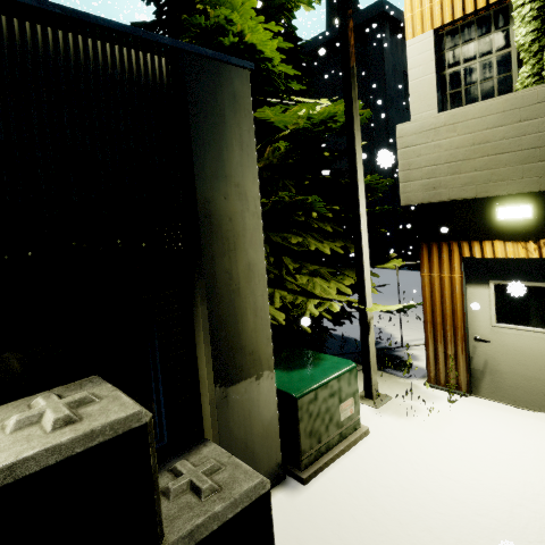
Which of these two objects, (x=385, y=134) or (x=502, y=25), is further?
(x=385, y=134)

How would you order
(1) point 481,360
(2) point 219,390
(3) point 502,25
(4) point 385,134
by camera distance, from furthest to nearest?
(4) point 385,134, (1) point 481,360, (3) point 502,25, (2) point 219,390

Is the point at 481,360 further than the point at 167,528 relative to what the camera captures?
Yes

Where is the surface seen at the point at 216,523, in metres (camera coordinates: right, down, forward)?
(-0.44, 1.86, 2.84)

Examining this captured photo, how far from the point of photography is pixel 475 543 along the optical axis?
3.86 meters

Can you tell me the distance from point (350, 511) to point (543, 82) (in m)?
6.27

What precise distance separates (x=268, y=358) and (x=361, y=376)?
13.3 feet

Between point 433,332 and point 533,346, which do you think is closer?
point 533,346

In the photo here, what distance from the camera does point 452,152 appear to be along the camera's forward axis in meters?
6.24

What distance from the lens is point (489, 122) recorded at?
5.80 m

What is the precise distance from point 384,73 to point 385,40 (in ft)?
6.83

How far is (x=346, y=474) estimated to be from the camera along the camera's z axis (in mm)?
4899

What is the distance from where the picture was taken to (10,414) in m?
2.41

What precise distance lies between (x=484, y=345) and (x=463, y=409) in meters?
1.16

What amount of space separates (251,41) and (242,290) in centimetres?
435

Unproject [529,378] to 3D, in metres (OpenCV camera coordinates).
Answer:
(4.12, 1.67, 6.38)

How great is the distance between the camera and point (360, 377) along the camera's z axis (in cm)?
788

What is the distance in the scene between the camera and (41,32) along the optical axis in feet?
9.11

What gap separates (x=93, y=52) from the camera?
10.1 ft

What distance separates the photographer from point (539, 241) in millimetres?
5837

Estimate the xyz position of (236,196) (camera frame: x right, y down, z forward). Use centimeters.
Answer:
(-42, -88, 408)

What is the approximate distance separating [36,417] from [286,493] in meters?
3.31

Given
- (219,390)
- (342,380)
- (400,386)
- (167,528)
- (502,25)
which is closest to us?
(167,528)
